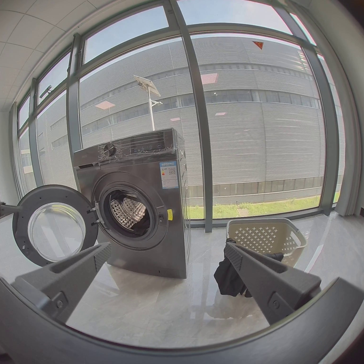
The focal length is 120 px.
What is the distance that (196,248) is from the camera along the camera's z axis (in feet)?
3.062

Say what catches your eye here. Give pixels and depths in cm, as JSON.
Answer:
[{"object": "basket", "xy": [267, 237], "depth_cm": 63.3}]

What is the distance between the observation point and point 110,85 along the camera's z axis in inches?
39.41

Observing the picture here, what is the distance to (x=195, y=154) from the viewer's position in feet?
3.504

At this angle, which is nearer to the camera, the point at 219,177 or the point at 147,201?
the point at 147,201

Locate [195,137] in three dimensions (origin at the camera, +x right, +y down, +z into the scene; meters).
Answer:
(0.121, -0.386, 1.038)

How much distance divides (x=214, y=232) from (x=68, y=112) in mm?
2139

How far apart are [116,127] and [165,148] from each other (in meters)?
0.986

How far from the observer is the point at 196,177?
43.72 inches

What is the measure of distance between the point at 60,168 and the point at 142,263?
1.779m

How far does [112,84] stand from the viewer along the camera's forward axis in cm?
99.5

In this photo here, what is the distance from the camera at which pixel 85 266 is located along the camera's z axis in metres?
0.055

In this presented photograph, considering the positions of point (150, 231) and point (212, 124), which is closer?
point (150, 231)

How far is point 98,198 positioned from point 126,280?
22.64 inches

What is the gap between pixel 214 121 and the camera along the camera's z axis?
969 mm

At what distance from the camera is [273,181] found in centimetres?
105.1

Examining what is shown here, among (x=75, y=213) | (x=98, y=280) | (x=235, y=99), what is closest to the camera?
(x=75, y=213)

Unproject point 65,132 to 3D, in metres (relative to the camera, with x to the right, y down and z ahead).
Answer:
(-1.511, -0.667, 1.122)
